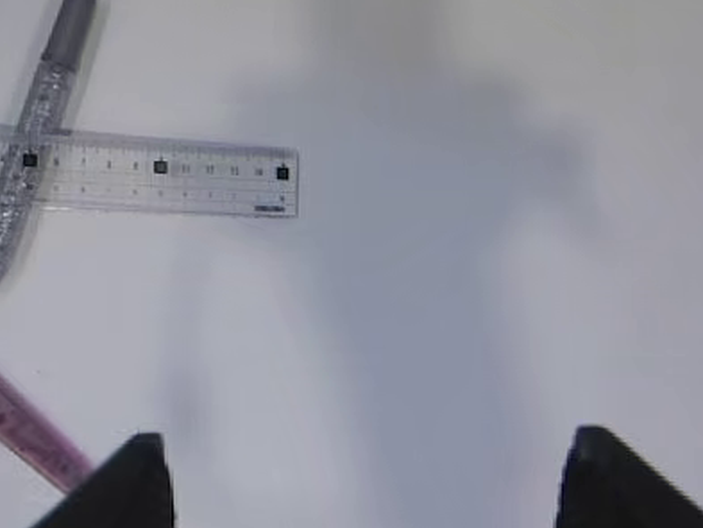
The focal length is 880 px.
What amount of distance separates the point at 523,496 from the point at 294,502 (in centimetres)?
9.6

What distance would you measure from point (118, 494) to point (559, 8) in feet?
1.11

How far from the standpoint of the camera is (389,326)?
37.1 centimetres

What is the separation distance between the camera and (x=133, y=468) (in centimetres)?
10.3

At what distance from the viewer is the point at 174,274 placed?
1.207 ft

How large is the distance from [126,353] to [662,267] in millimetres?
231

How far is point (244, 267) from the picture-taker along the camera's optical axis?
370 mm

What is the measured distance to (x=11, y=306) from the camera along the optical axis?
1.192 ft

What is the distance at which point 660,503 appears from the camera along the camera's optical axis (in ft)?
0.31

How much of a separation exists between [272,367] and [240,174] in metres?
0.08

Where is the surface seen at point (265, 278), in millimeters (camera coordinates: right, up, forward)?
(-36, -6, 370)

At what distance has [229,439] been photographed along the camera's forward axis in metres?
0.36

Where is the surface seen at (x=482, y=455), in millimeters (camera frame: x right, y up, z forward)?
(55, -81, 369)

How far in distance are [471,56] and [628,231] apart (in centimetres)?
10.2

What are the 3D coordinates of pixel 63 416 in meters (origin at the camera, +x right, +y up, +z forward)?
(-0.117, -0.062, 0.361)

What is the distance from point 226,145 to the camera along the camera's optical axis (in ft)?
1.22

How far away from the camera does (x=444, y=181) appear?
1.236ft

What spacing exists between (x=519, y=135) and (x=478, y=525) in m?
0.17
